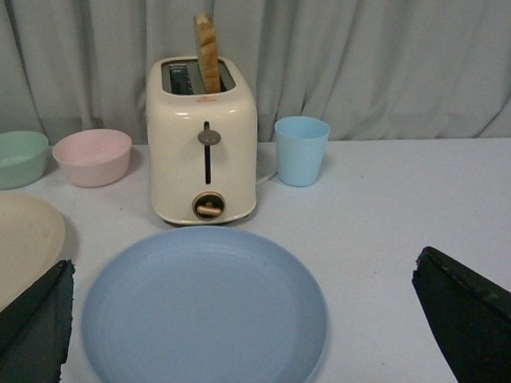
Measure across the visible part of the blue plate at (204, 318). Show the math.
Real size: about 22.1 cm
Edges: (81, 321), (327, 321)
Size in pixels = 327 - 81 = 246 px
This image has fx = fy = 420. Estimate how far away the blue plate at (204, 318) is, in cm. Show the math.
Depth = focal length * real size / size in pixels = 420 * 22.1 / 246 = 37.7 cm
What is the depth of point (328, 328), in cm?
38.9
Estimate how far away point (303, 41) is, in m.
0.60
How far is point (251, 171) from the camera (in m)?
0.50
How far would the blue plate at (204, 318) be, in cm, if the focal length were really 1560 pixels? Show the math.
Depth = focal length * real size / size in pixels = 1560 * 22.1 / 246 = 140.1 cm
